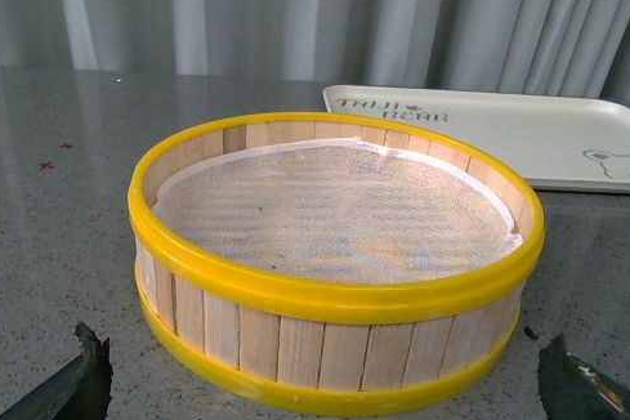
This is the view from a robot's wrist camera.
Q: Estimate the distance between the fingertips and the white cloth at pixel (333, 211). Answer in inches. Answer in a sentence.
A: The distance from the fingertips to the white cloth at pixel (333, 211) is 9.0 in.
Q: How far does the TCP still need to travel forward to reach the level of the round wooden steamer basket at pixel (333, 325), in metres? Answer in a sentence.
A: The approach-axis offset between the TCP and the round wooden steamer basket at pixel (333, 325) is 0.080 m.
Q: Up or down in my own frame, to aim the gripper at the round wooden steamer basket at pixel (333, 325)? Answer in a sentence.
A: In the tool frame, pointing straight at the round wooden steamer basket at pixel (333, 325) requires the gripper to move down.
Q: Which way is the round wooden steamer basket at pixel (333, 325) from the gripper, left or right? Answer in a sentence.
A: To reach the round wooden steamer basket at pixel (333, 325), the hand has to go right.
